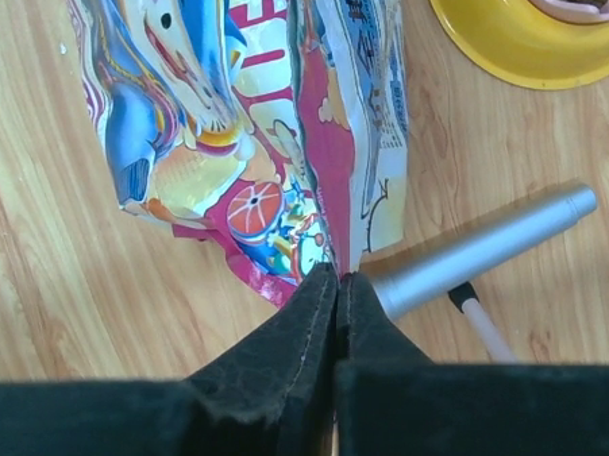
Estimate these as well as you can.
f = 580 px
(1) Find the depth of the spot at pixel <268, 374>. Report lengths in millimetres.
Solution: ~84mm
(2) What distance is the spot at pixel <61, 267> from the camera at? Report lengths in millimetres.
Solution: ~420mm
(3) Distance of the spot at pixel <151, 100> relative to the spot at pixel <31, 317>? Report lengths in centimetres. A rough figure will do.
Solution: ~25cm
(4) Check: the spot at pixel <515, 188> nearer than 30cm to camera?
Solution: no
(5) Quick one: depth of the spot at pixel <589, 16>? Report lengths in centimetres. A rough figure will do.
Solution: ~37cm
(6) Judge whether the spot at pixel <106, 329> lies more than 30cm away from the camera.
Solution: yes
